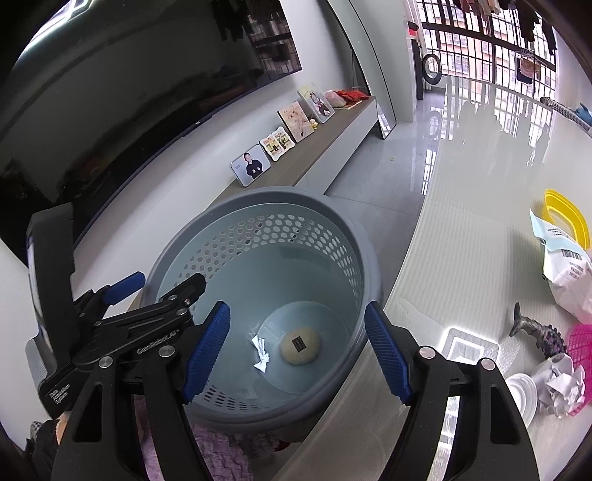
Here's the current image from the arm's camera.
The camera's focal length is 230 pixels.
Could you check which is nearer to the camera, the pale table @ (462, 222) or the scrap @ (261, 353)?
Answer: pale table
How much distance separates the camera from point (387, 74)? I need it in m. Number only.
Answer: 1.401
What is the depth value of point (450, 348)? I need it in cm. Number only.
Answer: 10.1
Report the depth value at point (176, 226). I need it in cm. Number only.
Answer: 78.4
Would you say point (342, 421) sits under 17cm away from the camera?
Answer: yes
